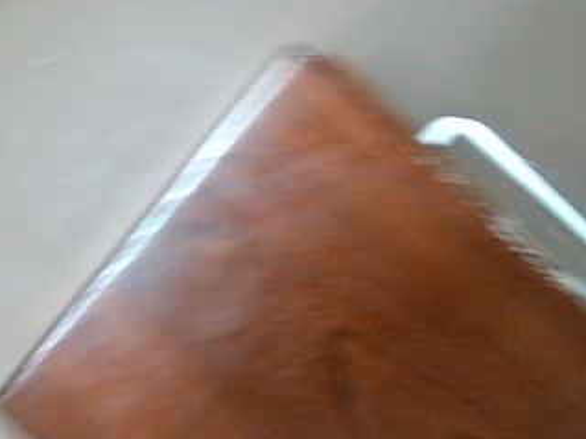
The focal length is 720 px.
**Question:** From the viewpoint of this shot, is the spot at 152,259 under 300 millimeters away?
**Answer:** No

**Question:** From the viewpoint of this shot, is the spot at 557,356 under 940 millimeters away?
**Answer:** Yes

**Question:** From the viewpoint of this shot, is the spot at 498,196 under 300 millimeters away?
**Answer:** No

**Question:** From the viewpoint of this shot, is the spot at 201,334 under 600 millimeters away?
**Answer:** Yes

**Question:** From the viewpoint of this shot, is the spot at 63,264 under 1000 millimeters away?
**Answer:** Yes

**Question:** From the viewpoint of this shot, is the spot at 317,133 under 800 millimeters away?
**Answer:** Yes

